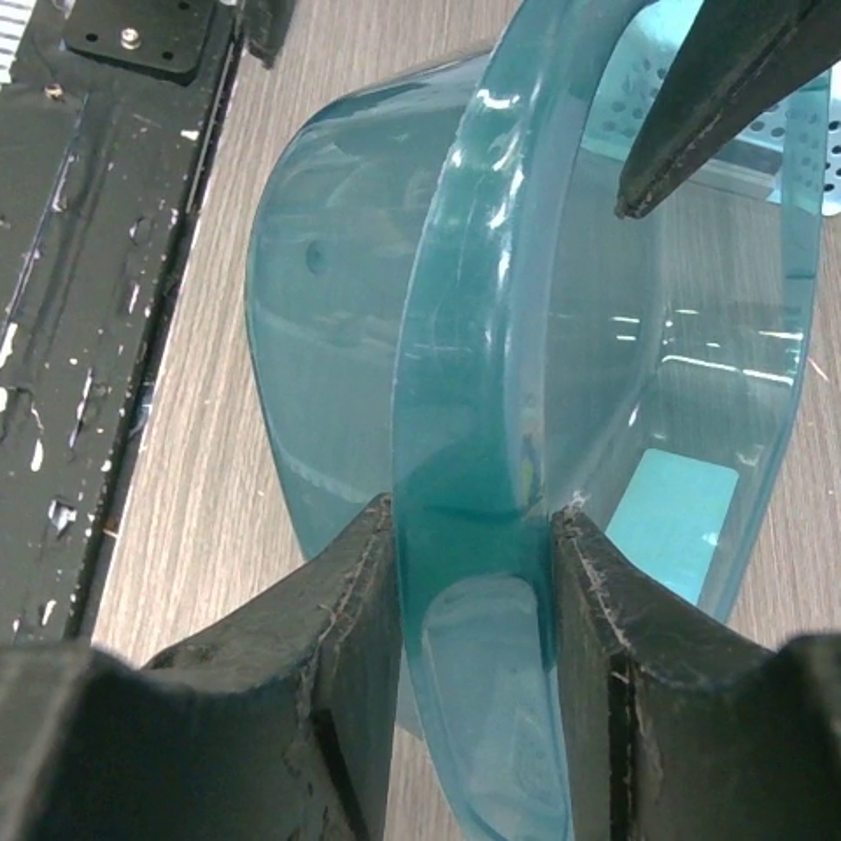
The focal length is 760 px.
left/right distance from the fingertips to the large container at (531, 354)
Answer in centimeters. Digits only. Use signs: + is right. 0.9
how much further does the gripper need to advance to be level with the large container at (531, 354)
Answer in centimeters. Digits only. 0.6
